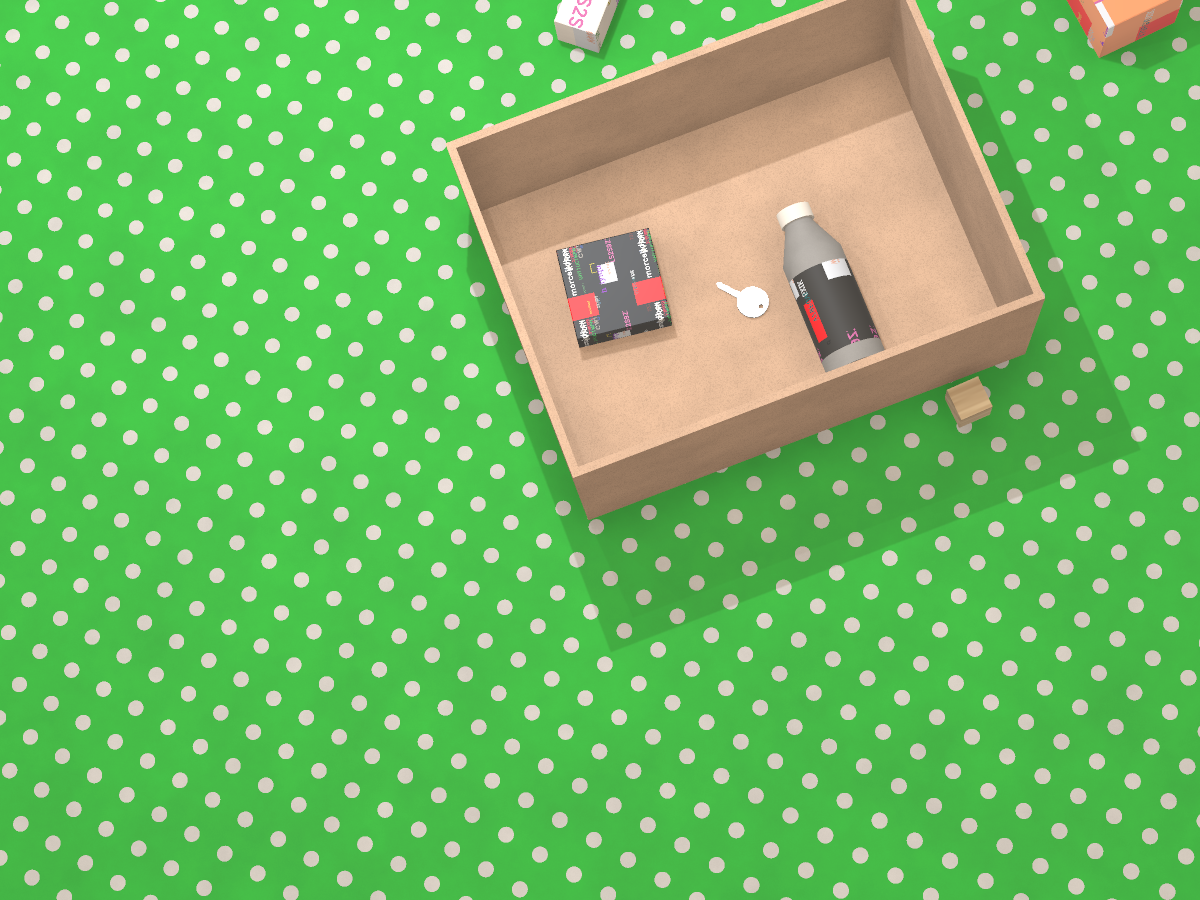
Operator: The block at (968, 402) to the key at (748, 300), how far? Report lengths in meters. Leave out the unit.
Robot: 0.21
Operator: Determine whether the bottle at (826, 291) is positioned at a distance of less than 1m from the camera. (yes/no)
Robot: No.
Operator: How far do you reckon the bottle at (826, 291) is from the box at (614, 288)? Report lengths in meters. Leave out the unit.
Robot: 0.18
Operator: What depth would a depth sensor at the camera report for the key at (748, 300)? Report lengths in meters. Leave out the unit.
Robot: 2.23
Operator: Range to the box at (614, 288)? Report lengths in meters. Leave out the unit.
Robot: 2.21
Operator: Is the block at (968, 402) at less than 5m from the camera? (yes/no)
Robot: Yes.
